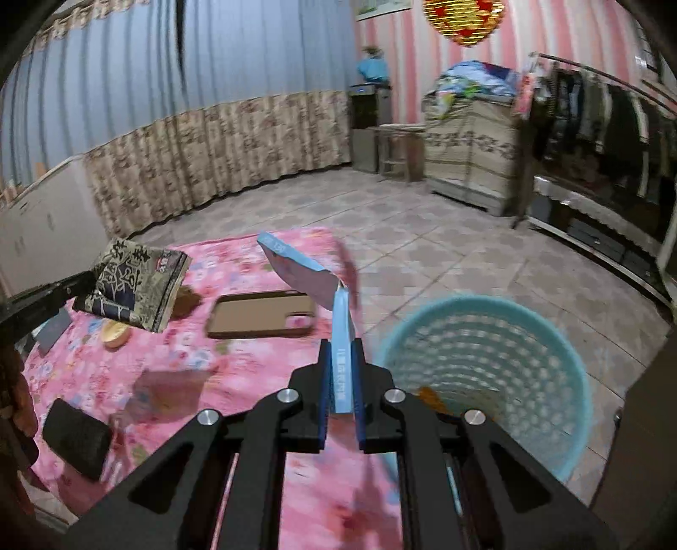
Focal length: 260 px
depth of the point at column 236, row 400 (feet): 0.7
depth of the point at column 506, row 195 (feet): 5.2
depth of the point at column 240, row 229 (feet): 5.6
